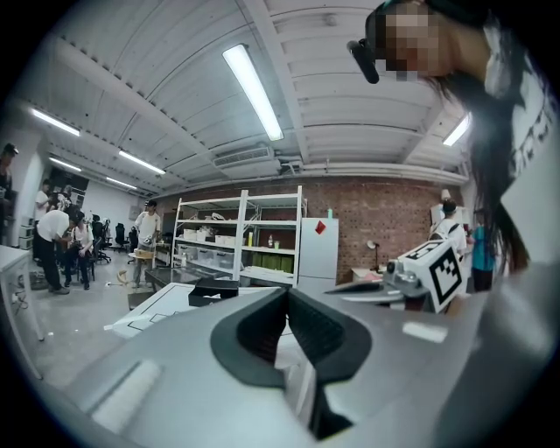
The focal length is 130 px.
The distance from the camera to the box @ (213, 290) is 26 in.
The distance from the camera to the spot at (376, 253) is 80 in.
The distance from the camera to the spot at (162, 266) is 126 in.
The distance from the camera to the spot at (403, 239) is 78 in.
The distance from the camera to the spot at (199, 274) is 58 in.
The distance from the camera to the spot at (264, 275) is 77 in.
